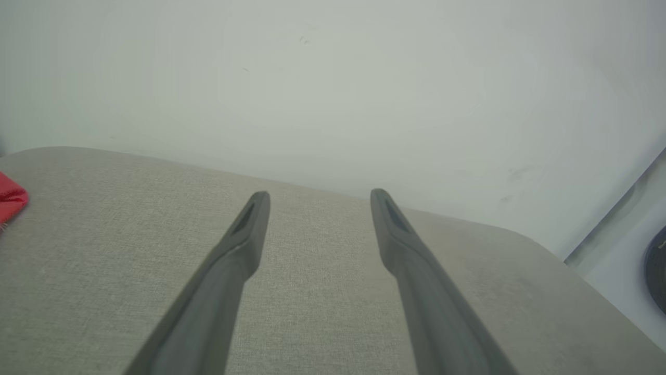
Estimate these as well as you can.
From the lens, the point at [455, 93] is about 64 cm away.
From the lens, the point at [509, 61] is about 62 cm away.
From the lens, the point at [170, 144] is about 60 cm away.
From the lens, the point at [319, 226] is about 38 cm away.
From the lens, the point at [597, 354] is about 32 cm away.
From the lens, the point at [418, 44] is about 58 cm away.
